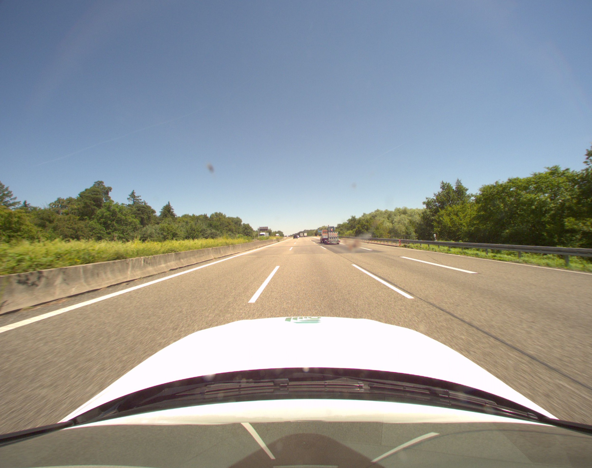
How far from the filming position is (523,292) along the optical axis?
5514mm

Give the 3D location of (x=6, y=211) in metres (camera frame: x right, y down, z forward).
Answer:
(-32.22, -2.29, 24.34)

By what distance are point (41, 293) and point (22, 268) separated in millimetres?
680

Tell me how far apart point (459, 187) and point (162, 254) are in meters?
29.9

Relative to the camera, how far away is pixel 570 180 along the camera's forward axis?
526 inches

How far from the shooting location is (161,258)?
9.88 m

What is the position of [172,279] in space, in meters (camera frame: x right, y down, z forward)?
(-4.67, 1.70, 8.11)

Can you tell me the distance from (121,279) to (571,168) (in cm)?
2495

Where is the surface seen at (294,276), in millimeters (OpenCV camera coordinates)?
(-195, 1596, 8226)

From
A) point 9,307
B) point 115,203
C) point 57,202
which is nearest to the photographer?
point 9,307

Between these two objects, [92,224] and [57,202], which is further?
[57,202]

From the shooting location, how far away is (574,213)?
1350 cm

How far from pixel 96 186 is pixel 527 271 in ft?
288

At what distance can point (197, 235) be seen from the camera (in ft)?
242

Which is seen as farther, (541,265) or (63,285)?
(541,265)

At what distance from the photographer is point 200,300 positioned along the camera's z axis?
5391 millimetres

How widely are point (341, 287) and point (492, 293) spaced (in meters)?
3.62

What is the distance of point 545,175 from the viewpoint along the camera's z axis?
1562cm

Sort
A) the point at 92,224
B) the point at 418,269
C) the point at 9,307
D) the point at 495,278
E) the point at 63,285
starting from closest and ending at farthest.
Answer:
the point at 9,307 → the point at 63,285 → the point at 495,278 → the point at 418,269 → the point at 92,224

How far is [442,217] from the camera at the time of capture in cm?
2472

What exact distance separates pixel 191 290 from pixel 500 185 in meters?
20.6

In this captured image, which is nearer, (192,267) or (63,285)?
(63,285)

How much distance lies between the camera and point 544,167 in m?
14.9
